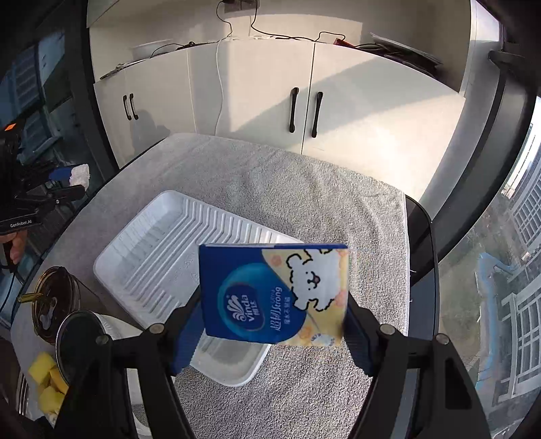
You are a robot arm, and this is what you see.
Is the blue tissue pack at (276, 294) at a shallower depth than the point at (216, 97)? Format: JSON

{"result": true}

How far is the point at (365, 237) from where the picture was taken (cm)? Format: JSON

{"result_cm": 32.1}

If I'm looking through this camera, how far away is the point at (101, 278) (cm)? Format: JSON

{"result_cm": 21.9}

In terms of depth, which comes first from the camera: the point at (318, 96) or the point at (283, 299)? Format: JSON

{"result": "point at (283, 299)"}

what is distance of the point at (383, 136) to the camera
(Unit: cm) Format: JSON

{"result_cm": 41.8}

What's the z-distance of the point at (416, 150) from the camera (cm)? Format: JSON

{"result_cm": 39.8}

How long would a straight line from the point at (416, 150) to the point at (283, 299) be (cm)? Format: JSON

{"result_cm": 53.3}

